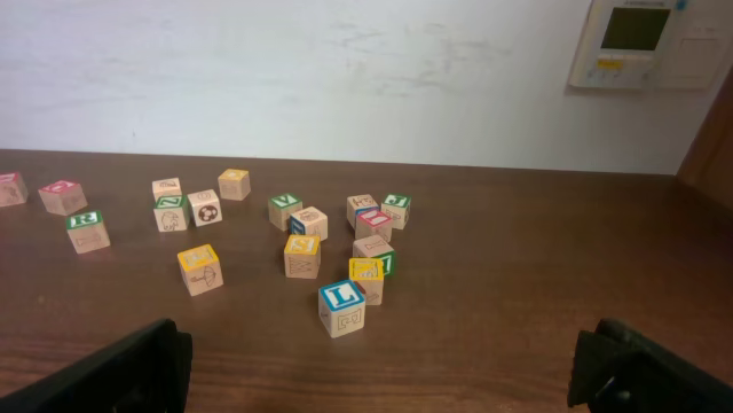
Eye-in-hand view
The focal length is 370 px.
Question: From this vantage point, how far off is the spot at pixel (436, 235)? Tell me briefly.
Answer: Depth: 44.8 centimetres.

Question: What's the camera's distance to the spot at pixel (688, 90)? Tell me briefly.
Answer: Roughly 58.9 centimetres.

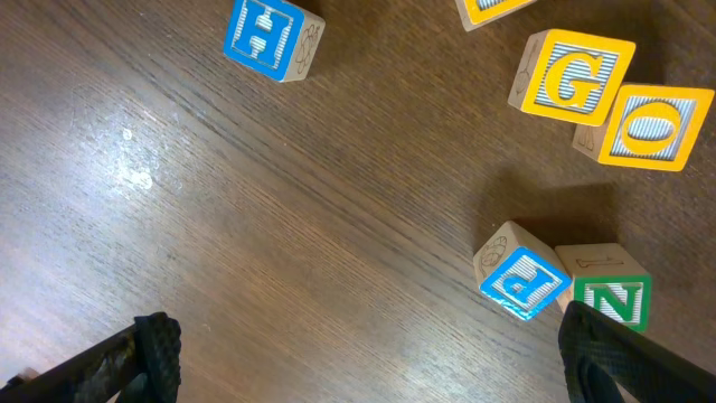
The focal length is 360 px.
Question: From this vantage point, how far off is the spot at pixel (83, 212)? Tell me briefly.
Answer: Depth: 24.7 centimetres.

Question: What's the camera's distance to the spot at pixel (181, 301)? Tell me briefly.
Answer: Roughly 25.7 centimetres.

